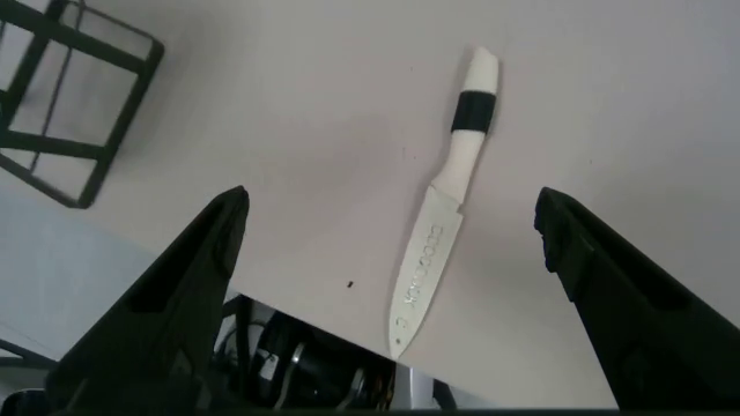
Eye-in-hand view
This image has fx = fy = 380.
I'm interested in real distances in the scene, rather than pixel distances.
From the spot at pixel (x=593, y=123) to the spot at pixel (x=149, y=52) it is 0.309m.
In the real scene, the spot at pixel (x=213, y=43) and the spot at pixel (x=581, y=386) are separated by 0.324m, point to point.
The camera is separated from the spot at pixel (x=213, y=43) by 0.266m.
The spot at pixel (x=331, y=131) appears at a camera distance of 0.248m.
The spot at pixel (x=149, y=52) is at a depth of 0.279m.
